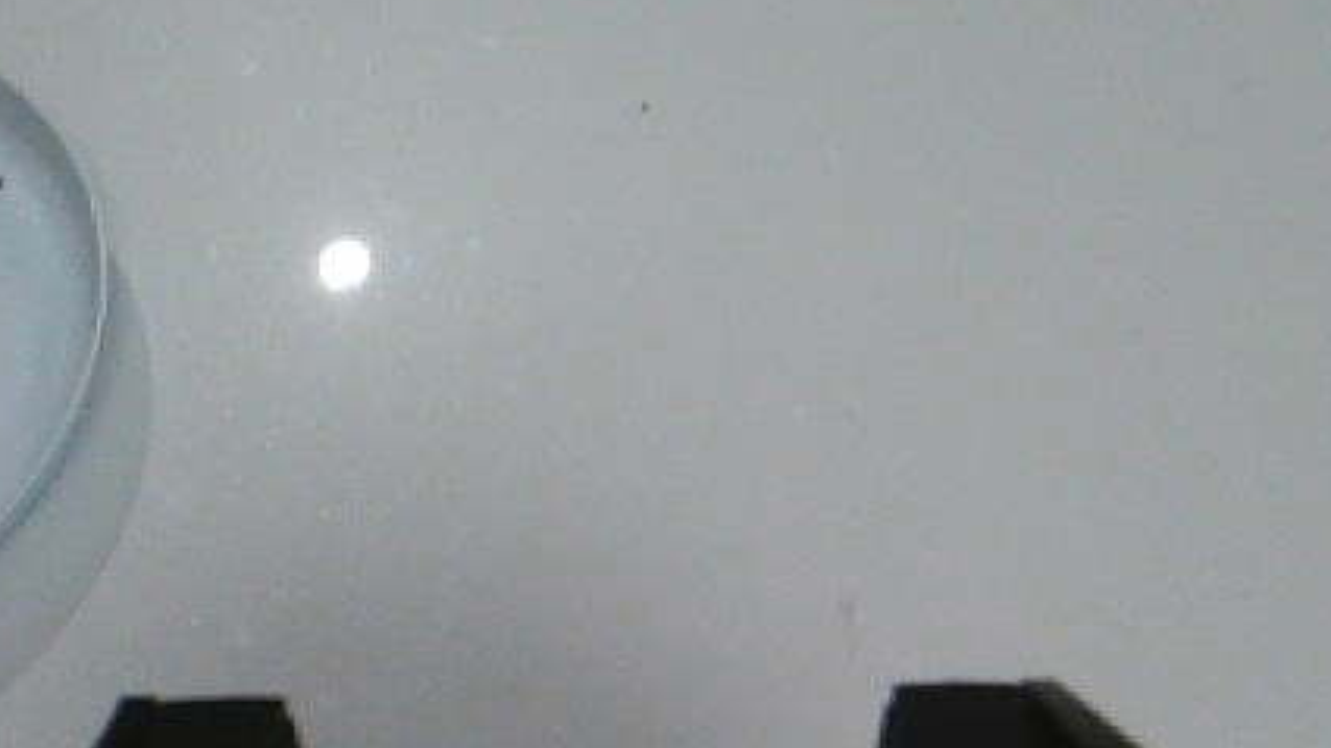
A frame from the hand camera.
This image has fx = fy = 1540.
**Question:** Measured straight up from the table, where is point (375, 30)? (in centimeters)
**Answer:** It's 0.0 cm up.

